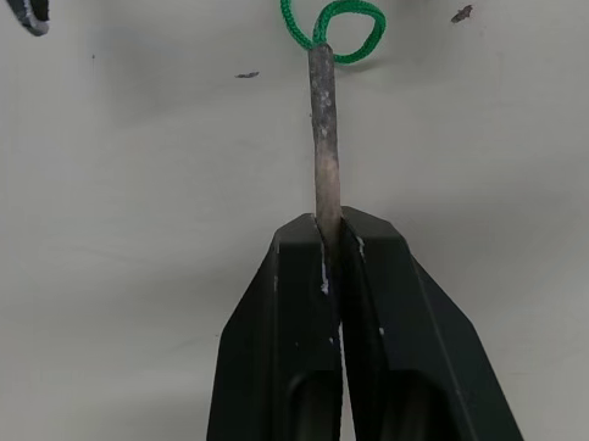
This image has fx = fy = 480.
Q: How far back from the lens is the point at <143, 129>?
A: 12.3 cm
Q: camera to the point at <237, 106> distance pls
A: 12.4 cm
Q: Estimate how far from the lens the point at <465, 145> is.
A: 12.3 cm
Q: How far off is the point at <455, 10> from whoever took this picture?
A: 12.9 cm
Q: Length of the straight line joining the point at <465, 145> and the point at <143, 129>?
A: 8.4 cm
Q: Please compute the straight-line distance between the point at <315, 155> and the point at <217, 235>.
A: 3.1 cm
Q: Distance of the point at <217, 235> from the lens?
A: 11.9 cm
